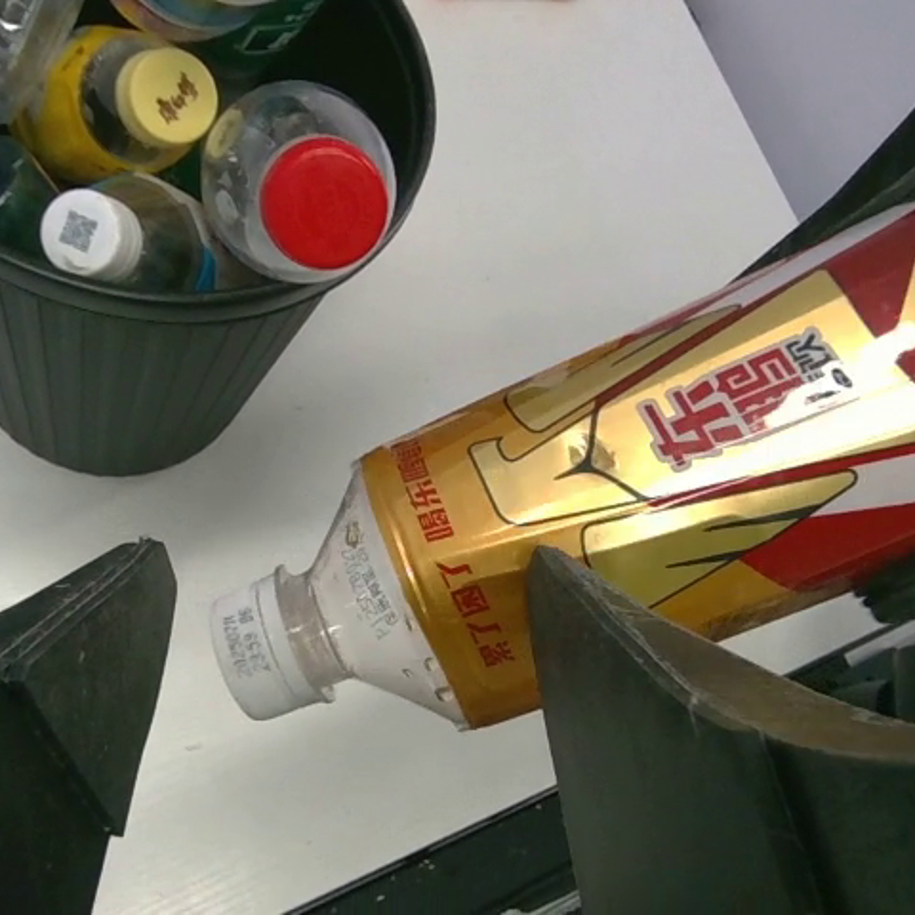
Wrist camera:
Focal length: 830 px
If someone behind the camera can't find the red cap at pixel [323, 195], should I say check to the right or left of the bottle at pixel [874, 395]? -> left
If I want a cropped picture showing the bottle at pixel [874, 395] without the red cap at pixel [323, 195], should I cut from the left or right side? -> left
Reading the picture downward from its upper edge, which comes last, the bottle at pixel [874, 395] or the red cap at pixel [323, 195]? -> the bottle
